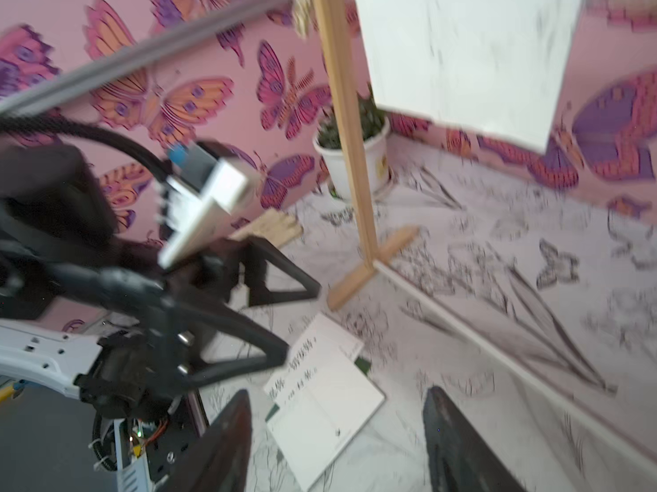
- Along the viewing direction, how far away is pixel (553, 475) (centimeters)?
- 32.1cm
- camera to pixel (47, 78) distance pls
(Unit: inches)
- 19.0in
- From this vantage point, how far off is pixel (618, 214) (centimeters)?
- 49.3cm
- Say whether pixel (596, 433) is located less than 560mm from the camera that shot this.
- yes
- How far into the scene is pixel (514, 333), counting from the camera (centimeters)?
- 42.2cm
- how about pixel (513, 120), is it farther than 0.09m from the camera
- yes
